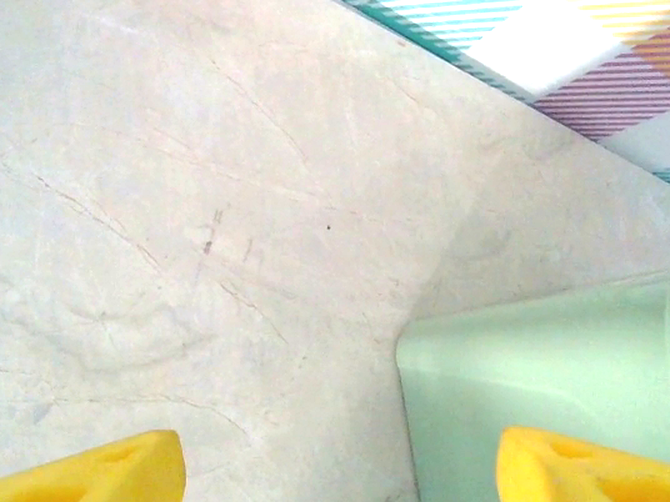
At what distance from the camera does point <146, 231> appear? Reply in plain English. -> Around 25.6cm.
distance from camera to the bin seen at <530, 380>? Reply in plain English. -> That's 20.0cm.
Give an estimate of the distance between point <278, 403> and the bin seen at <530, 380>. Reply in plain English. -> I get 13.9cm.
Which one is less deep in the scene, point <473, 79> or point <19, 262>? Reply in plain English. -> Point <19, 262> is closer to the camera.
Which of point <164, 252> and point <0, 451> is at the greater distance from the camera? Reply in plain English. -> My answer is point <164, 252>.
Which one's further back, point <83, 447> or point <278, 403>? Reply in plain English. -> That's point <278, 403>.
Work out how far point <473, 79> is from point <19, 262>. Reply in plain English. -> Best guess: 33.6cm.
